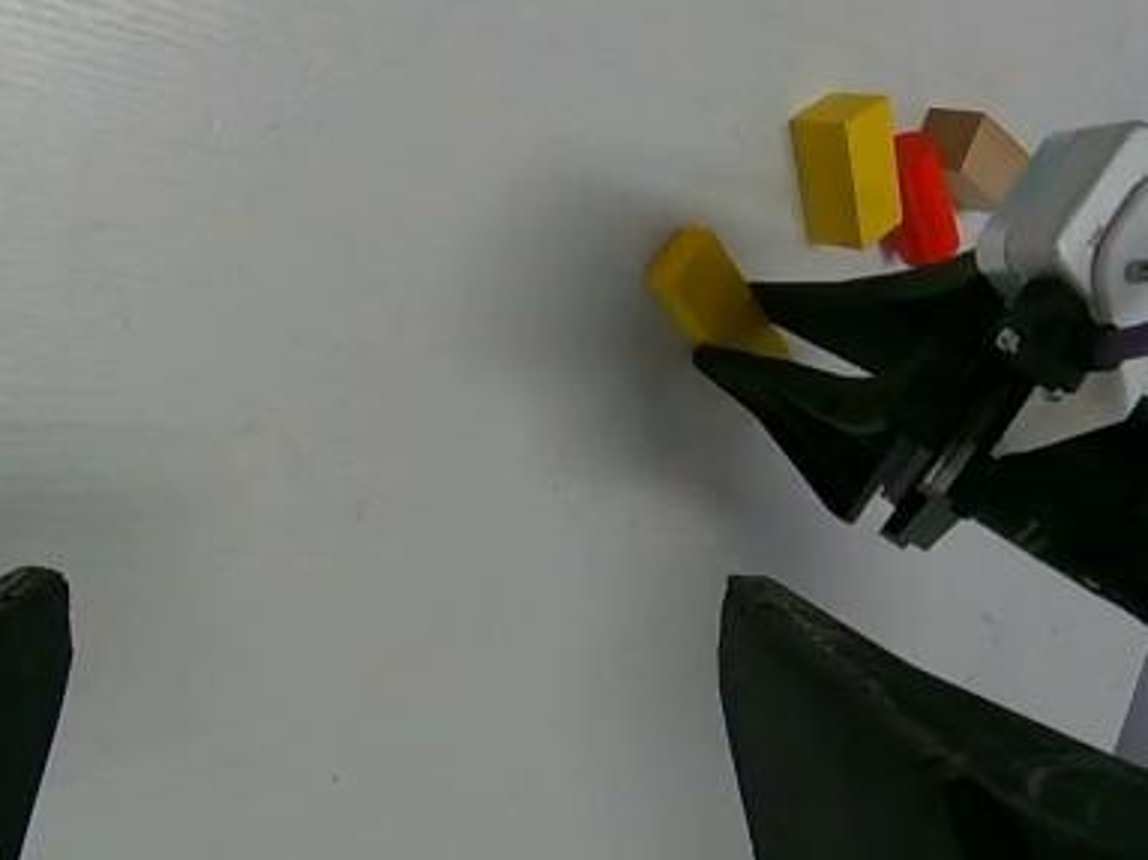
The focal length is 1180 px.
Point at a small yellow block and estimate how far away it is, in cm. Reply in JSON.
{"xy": [843, 133], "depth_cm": 40.8}
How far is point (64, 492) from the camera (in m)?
0.304
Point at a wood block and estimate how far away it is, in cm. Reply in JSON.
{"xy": [981, 157], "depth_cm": 45.7}
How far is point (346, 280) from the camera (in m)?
0.335
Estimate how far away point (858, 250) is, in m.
0.433
